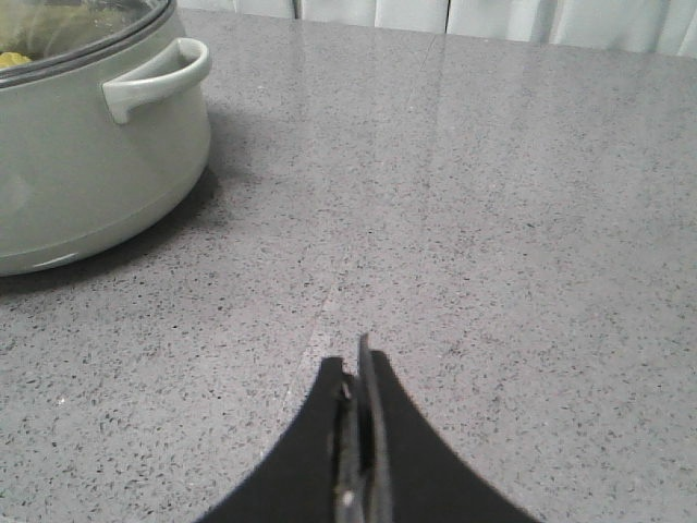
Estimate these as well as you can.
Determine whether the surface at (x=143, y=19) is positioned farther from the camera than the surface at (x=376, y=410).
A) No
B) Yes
B
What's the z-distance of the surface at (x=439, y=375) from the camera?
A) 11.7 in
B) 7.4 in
A
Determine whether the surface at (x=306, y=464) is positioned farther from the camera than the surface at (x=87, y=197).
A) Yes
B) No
B
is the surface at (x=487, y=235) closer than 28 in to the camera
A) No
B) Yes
B
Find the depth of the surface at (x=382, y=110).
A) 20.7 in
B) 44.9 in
A
